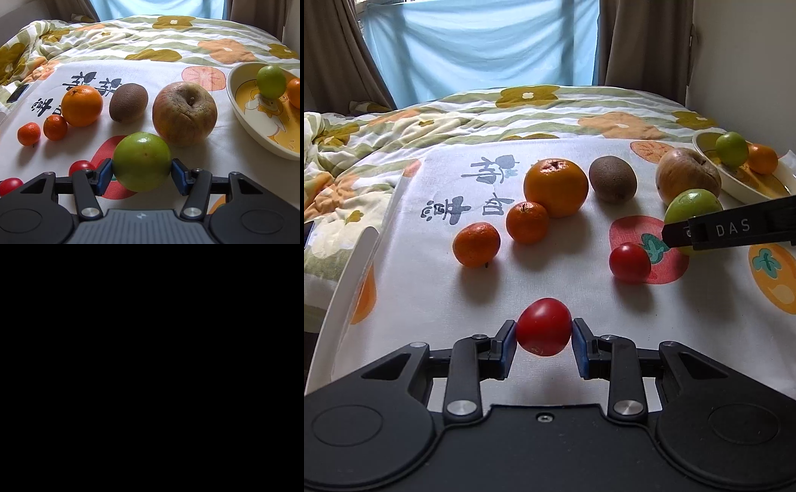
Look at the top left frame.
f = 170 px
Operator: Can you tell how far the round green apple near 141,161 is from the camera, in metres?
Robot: about 0.12 metres
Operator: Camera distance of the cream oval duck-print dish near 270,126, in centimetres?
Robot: about 20 centimetres
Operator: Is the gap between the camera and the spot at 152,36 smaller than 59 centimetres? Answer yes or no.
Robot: no
